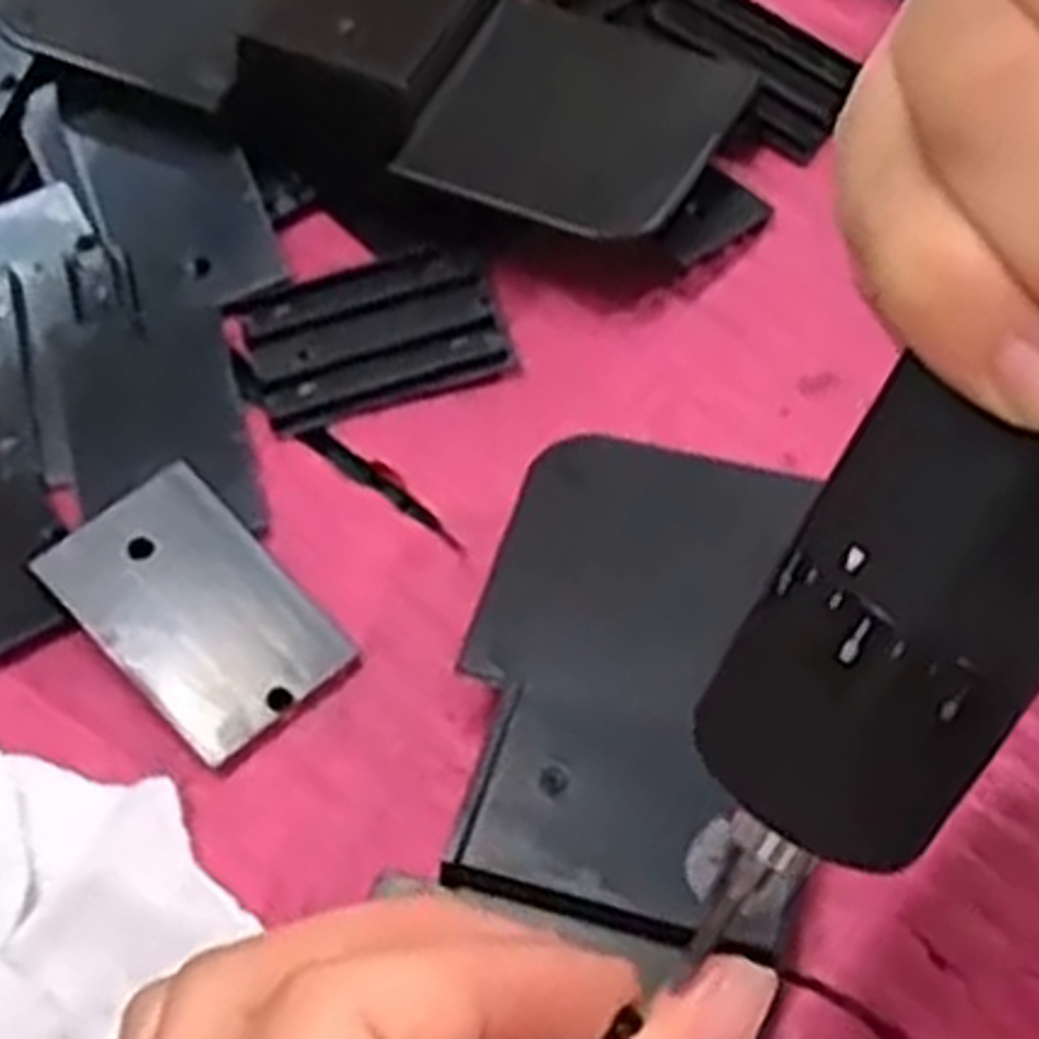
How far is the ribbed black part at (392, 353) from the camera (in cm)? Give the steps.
Endpoints: (238, 377), (497, 304)
Actual size ≈ 5.9 cm
Size in pixels = √((497 − 238)² + (377 − 304)²) = 269 px
Focal length ≈ 1700 px
Distance from the camera = focal length × actual size / size in pixels = 1700 × 5.9 / 269 = 37.3 cm
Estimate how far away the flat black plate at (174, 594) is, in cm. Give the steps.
Endpoints: (102, 510), (289, 714)
Actual size ≈ 5.4 cm
Size in pixels = √((289 − 102)² + (714 − 510)²) = 277 px
Distance from the camera = focal length × actual size / size in pixels = 1700 × 5.4 / 277 = 33.1 cm
